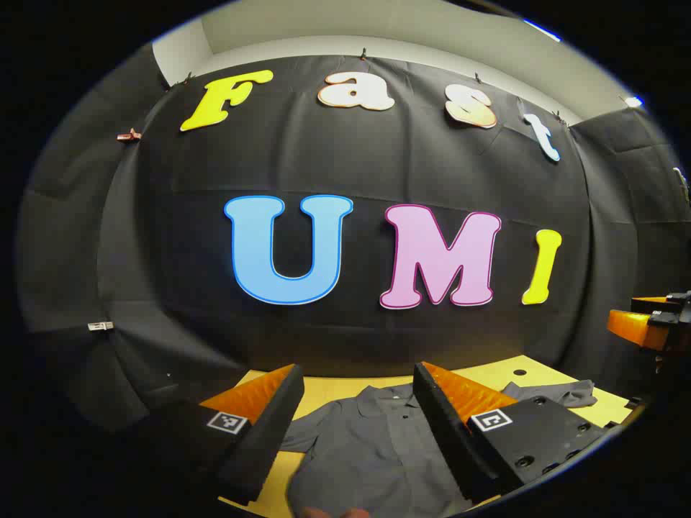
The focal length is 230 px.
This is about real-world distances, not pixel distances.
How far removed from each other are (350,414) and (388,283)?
434 millimetres

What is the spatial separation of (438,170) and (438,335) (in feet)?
1.86

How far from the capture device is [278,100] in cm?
54.7

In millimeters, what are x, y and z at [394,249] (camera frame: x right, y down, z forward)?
(131, -30, 602)

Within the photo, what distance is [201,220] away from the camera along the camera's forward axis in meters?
0.57

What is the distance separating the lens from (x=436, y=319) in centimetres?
63.0

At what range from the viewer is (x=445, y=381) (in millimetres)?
107

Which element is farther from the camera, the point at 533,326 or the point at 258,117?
the point at 533,326

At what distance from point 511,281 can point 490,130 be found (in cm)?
61.4

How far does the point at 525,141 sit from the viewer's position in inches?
22.77

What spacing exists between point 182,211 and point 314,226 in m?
0.42

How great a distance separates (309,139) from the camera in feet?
1.86

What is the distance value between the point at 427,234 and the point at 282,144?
50.0 cm

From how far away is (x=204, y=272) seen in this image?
585 millimetres

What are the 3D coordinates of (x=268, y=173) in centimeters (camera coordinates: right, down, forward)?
(-21.4, -26.8, 56.8)

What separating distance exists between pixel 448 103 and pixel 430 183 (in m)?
0.40

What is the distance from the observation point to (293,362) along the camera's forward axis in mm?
669

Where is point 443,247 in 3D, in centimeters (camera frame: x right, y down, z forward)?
(26.8, -3.9, 59.4)

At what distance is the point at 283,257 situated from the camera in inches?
23.25
